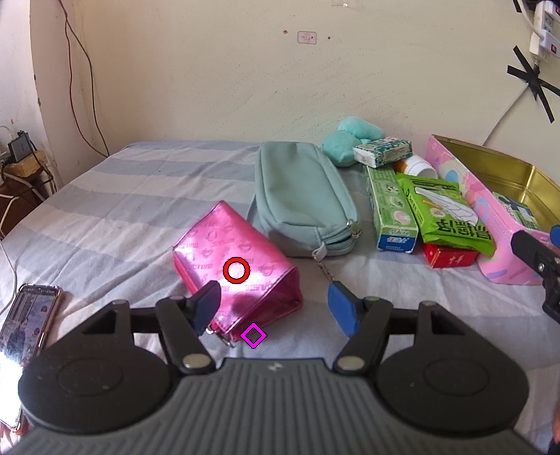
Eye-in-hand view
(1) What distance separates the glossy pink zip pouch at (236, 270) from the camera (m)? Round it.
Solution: About 0.18 metres.
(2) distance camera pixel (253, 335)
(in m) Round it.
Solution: About 0.18 metres.
